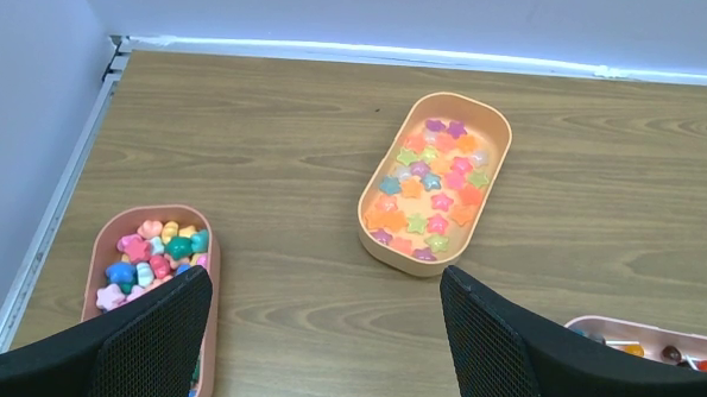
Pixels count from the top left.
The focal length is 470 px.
To be in line with the pink tray at <124, 224>, the fingertips should slide 191 mm to the left.
The pink tray at <124, 224> lies ahead of the gripper tips, along the gripper axis, by 183 mm.
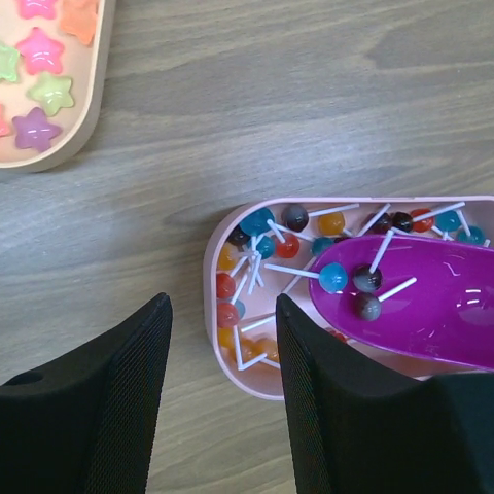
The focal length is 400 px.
To be in line with the purple scoop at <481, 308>, the fingertips should slide 127 mm to the right.
The purple scoop lies ahead of the gripper tips, along the gripper axis, by 25 mm.
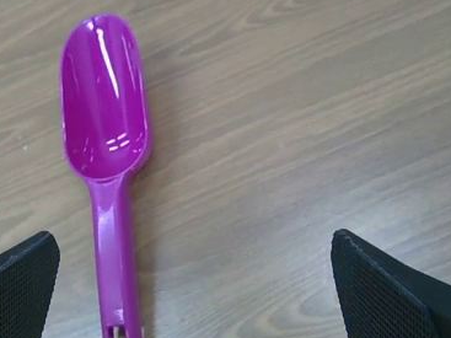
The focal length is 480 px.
To be in line with the bright purple-pink plastic scoop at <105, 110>, the fingertips should slide 67 mm to the left.
The bright purple-pink plastic scoop lies ahead of the gripper tips, along the gripper axis, by 175 mm.
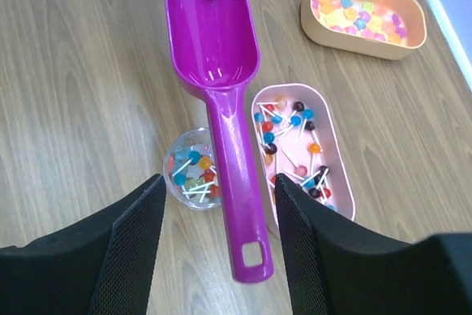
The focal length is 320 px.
To be in line with the magenta scoop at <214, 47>, the fingertips should slide 6 mm to the left.
The magenta scoop lies ahead of the gripper tips, along the gripper axis, by 125 mm.
